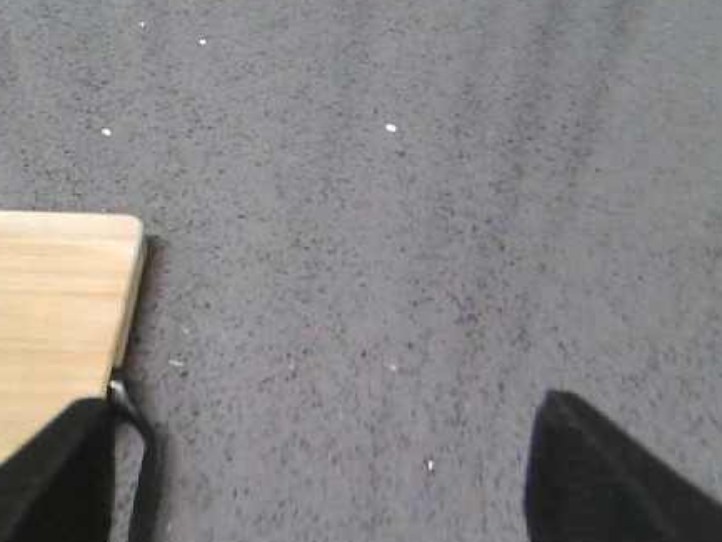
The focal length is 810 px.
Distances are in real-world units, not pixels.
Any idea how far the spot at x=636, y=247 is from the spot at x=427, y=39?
20.2 centimetres

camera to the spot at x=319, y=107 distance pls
46.0 centimetres

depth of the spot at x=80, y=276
33.6 centimetres

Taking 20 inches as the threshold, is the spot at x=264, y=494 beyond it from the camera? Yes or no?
no

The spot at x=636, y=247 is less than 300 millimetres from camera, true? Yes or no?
no

